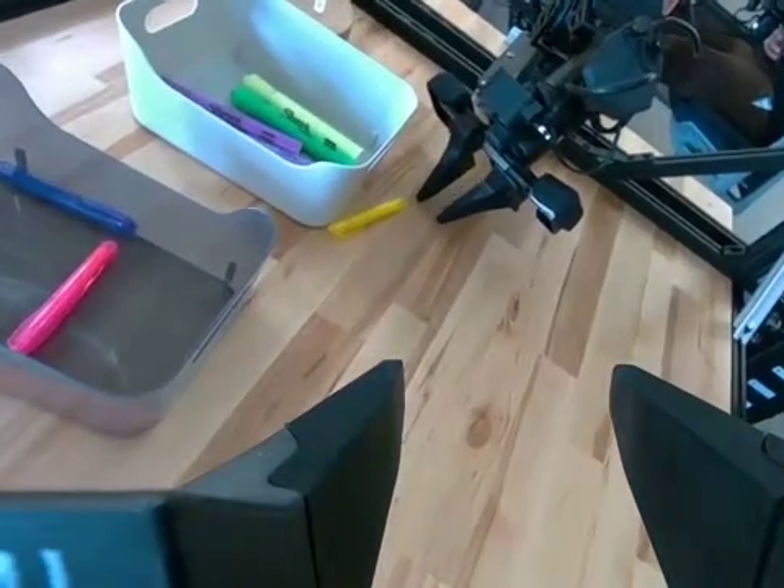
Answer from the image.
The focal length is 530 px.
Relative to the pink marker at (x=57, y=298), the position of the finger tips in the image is lower.
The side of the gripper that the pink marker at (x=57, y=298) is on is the left.
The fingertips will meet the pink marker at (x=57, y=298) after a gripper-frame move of 25.0 cm to the left, 4.8 cm down and 18.8 cm forward.
